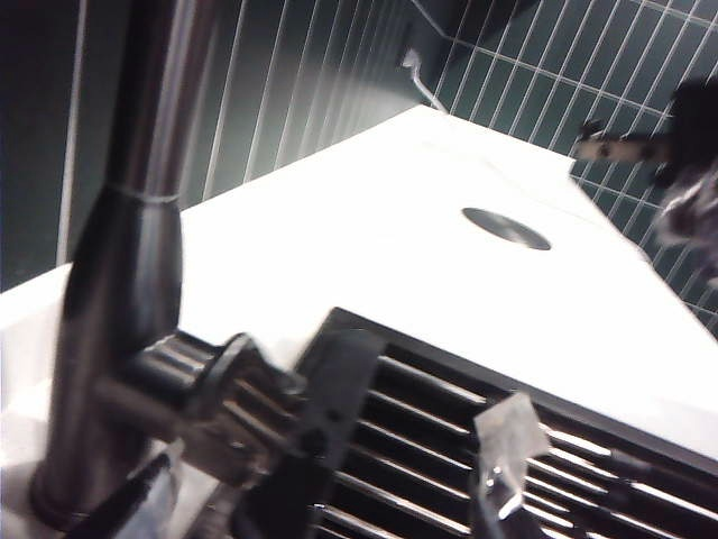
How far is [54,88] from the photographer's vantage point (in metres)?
0.219

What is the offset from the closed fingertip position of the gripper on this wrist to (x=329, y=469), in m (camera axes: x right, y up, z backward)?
(-0.011, -0.067, -0.173)

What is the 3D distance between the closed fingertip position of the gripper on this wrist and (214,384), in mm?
86

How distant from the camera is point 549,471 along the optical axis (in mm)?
395

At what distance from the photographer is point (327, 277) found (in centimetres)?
49.1

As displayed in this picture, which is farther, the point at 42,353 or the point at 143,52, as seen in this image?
the point at 42,353

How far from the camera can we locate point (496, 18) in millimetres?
1729

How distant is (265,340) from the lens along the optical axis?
36.4 cm

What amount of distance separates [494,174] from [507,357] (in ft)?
3.034

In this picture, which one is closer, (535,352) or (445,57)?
(535,352)

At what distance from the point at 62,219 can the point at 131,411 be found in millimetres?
129

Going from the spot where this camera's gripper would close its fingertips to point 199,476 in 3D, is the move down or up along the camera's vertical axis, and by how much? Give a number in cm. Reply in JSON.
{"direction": "down", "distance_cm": 6.0}

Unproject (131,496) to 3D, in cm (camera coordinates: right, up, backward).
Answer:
(-3.8, -3.6, -8.2)

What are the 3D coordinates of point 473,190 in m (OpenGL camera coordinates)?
(0.223, 0.171, -1.080)

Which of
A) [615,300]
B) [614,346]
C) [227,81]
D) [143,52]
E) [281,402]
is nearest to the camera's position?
[143,52]

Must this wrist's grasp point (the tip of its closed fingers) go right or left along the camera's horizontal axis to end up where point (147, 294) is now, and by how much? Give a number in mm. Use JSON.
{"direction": "left", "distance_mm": 65}

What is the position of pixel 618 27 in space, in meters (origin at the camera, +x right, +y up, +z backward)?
(0.816, 0.793, -1.669)

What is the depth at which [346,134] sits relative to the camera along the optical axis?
811 millimetres

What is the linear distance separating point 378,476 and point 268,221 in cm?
29.3

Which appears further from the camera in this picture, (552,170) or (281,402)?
(552,170)

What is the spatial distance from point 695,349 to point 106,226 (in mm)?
698

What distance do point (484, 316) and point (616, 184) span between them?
1520 mm

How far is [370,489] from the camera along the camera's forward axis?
36.2cm

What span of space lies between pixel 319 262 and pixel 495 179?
84.9 cm

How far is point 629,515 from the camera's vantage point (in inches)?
15.40

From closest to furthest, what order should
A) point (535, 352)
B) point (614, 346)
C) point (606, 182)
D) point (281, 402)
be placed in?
point (281, 402), point (535, 352), point (614, 346), point (606, 182)

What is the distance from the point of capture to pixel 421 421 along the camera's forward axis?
406 millimetres
